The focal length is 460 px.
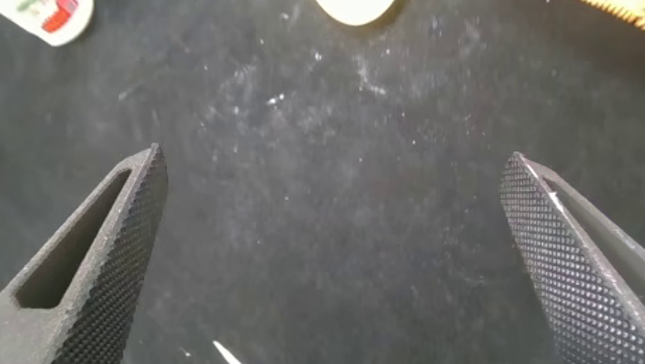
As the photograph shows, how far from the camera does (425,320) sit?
9.08 inches

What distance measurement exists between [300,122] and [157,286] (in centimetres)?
12.9

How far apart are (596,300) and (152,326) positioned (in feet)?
0.789

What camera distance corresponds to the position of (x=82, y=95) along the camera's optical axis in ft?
1.020

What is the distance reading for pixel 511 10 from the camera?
258 millimetres

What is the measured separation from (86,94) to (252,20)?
127 millimetres

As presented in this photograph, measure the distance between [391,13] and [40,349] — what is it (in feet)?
0.834

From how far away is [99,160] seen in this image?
296mm

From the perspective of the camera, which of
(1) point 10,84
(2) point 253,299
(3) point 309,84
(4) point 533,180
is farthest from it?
(1) point 10,84

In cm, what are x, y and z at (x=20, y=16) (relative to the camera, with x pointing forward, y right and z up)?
(29.1, -19.8, 10.9)

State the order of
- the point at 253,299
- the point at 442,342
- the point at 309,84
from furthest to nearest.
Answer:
the point at 309,84 > the point at 253,299 > the point at 442,342

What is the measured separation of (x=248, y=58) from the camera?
28.8 cm

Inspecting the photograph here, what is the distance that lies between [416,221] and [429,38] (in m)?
0.105

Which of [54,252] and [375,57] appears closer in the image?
[54,252]

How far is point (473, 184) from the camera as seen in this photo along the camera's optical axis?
241 mm

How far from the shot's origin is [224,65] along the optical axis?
0.291 meters

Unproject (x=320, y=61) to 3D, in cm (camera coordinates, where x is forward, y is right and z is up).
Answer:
(27.7, -0.2, 7.2)

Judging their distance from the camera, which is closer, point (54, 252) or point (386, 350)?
point (54, 252)

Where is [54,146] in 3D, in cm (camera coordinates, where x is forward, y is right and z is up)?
(30.7, -18.5, 2.4)

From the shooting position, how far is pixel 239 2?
0.300m

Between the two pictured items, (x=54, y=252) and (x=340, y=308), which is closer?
(x=54, y=252)

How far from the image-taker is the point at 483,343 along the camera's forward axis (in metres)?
0.223

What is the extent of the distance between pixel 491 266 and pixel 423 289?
1.37 inches
